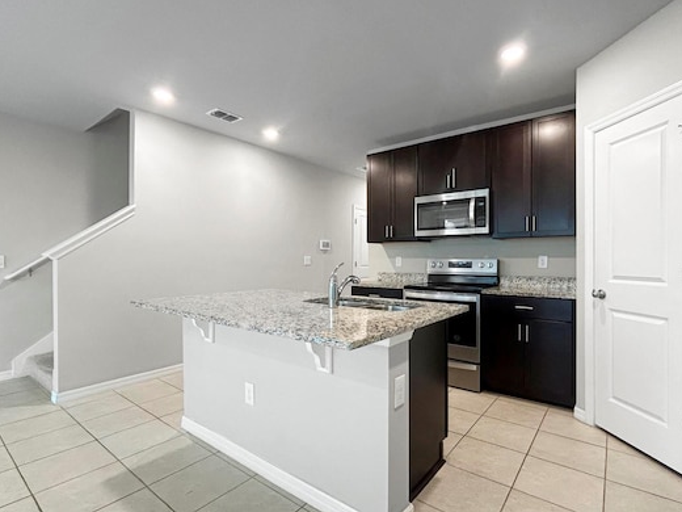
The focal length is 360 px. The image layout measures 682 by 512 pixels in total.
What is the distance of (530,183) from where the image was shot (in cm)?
317

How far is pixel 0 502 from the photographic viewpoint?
5.76ft

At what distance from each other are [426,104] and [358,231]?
3130mm

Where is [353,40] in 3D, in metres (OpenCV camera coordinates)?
(0.08, -1.35, 2.33)

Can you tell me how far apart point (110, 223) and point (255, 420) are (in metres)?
2.39

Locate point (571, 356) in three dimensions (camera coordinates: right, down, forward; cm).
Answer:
(177, 78, 267)

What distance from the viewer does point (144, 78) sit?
2861 mm

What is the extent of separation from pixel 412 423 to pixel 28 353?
13.3ft

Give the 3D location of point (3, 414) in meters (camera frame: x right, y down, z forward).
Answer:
(-2.58, 1.22, 2.79)

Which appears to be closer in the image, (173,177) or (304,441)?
(304,441)

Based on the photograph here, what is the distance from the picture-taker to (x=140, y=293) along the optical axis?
11.5ft

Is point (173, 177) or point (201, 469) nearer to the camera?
point (201, 469)

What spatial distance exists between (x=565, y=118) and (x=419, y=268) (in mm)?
2078

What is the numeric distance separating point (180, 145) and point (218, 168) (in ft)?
1.51

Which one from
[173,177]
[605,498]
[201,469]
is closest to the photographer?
[605,498]

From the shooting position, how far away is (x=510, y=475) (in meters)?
1.88

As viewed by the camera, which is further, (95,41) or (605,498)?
(95,41)

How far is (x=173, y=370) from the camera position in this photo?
3730 mm

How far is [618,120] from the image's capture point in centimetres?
225

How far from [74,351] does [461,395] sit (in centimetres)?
336

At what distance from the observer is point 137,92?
311 cm

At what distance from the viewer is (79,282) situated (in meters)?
3.16

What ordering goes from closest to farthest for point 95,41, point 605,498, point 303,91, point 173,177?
point 605,498
point 95,41
point 303,91
point 173,177
